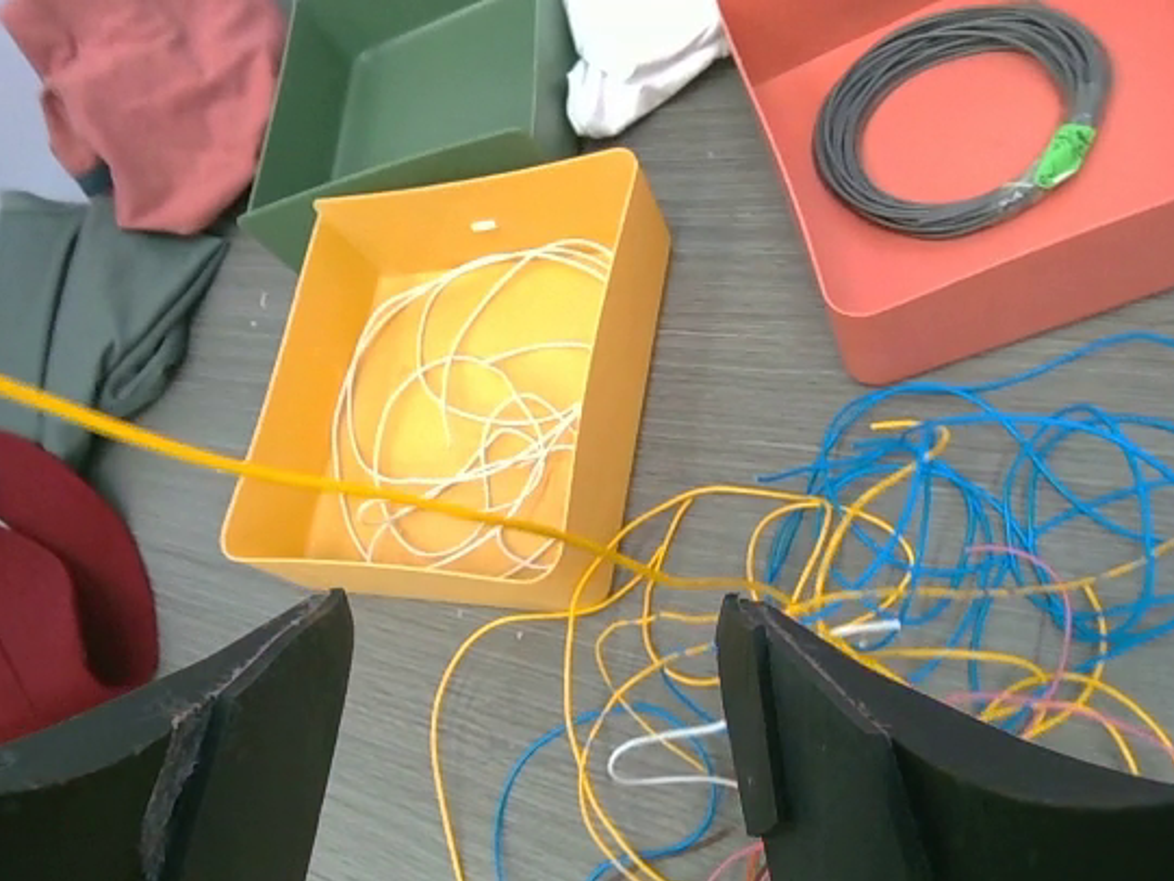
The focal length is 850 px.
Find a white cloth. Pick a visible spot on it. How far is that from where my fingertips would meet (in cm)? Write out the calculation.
Where the fingertips would meet: at (534, 622), depth ≈ 14.9 cm
White cloth: at (634, 55), depth ≈ 42.9 cm
Ahead = object depth − fingertip depth = 42.9 − 14.9 = 28.0 cm
Right of the fingertips ≈ 4.6 cm
Down from the fingertips ≈ -25.4 cm
Straight-line distance = √(ahead² + right² + down²) = √(28.0² + 4.6² + (-25.4)²) = 38.1 cm
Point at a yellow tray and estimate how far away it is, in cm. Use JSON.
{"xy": [320, 369], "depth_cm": 45.5}
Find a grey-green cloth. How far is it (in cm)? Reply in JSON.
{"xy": [59, 304], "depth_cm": 54.3}
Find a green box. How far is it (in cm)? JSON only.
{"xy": [417, 98], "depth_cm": 54.6}
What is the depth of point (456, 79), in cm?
53.6
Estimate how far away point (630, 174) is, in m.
0.38
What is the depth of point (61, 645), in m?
0.46
